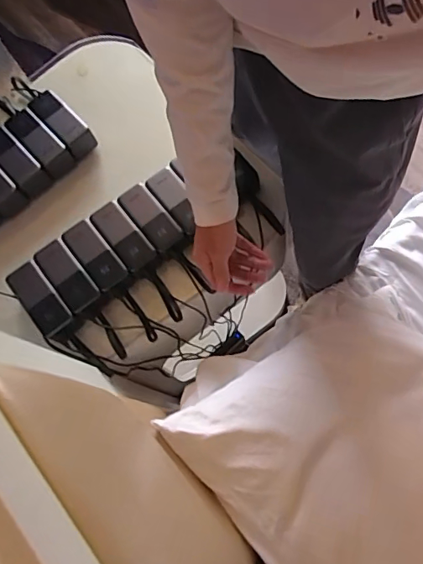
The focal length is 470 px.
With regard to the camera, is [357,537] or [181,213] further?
[181,213]

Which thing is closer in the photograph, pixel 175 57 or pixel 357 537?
pixel 175 57

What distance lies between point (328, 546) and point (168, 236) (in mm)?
492

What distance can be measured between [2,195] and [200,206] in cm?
46.0

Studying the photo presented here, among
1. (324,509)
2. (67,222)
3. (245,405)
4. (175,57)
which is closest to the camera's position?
(175,57)

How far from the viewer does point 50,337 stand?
761 millimetres

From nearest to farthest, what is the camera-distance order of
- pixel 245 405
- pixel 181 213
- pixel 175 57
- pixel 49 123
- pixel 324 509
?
pixel 175 57 → pixel 324 509 → pixel 245 405 → pixel 181 213 → pixel 49 123

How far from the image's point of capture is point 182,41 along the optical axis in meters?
0.446

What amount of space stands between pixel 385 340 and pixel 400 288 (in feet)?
0.400

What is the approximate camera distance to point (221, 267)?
0.542 m

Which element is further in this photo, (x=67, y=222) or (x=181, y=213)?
(x=67, y=222)

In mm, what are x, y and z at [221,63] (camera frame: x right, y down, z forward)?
(12, -209, 457)

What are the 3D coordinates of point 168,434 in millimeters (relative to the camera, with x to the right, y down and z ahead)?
(-54, 205, 651)

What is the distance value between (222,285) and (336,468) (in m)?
0.282

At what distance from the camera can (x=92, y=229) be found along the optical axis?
788 mm

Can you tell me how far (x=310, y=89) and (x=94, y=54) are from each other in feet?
2.212

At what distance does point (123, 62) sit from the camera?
3.262 ft

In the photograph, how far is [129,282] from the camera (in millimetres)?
780

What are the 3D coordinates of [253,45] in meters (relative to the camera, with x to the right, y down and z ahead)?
(0.042, -0.223, 0.445)

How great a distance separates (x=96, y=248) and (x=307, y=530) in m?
0.507

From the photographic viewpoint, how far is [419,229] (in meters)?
0.814

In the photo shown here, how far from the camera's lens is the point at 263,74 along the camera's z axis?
50.9cm

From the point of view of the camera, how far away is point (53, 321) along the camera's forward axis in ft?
2.504
